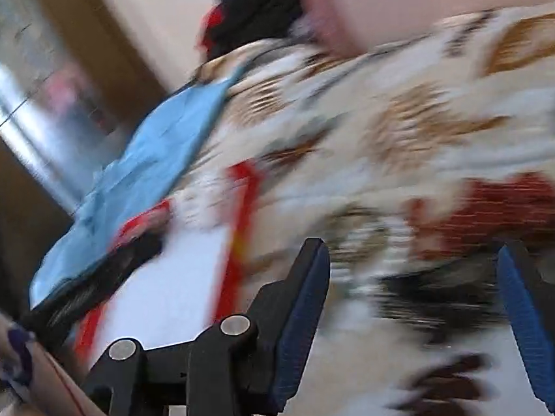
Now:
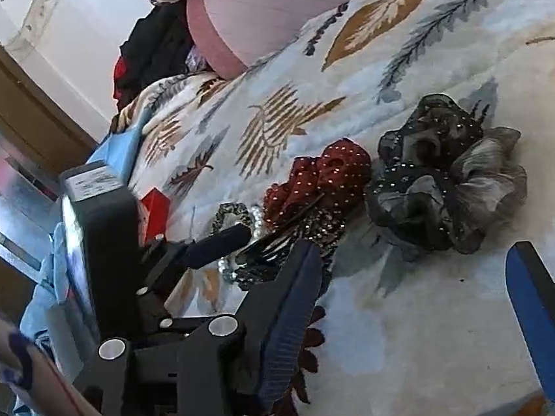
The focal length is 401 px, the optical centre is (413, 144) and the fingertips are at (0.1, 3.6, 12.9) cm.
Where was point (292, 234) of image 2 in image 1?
[476, 270]
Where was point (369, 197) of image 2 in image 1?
out of view
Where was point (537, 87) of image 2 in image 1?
out of view
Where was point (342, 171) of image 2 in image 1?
[545, 212]
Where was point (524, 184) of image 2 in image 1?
out of view
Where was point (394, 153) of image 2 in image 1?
out of view
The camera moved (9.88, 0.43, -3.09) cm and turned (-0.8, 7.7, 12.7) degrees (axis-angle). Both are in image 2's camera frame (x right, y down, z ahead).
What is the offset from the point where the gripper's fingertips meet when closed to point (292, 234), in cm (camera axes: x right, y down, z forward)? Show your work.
Match in image 1: (476, 270)
Lens distortion: small
With the camera's turn undone = (476, 270) rotated by (0.8, -7.7, -12.7) degrees = (447, 251)
Disparity in x = 447 - 292 = 155 px
Pixels from centre = 447 - 413 = 34 px
Depth = (focal length * move right - pixels from centre * move ahead) / disparity = (401 * 9.88 - 34 * (-3.09)) / 155 = (3961.88 - (-105.06)) / 155 = 4066.94 / 155 = 26.2 cm
Right of the camera ≈ -8.3 cm
Down from the camera ≈ 6.2 cm
Offset = (right, down, depth) - fingertips = (-8.3, 6.2, 26.2) - (0.1, 3.6, 12.9) = (-8.4, 2.6, 13.3) cm
Is that point where the fingertips would close? no
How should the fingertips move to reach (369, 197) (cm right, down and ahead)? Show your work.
Match in image 1: out of view, so can't triangulate
Depth ≈ 22.1 cm
Right of the camera = (x - centre x) * depth / focal length = (369 - 413) * 22.1 / 401 = -2.4 cm
Down from the camera = (y - centre y) * depth / focal length = (197 - 144) * 22.1 / 401 = 2.9 cm
Offset = (right, down, depth) - fingertips = (-2.4, 2.9, 22.1) - (0.1, 3.6, 12.9) = (-2.5, -0.7, 9.2) cm
Is that point where the fingertips would close? no
